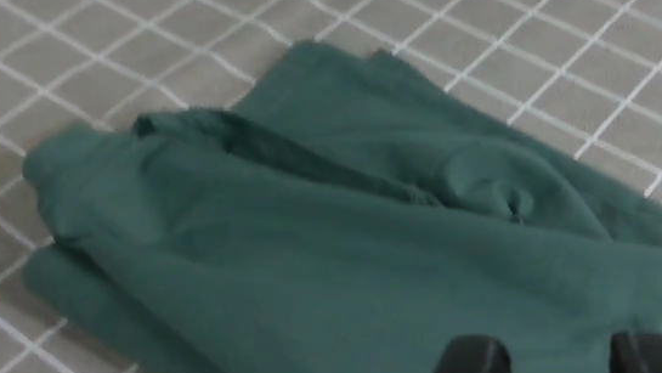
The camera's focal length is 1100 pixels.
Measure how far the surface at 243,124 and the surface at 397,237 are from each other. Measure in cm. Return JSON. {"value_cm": 12.2}
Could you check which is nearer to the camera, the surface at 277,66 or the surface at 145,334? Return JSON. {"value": "surface at 145,334"}
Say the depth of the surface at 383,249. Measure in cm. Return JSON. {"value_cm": 55.0}
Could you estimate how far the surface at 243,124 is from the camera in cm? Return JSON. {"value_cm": 62.0}
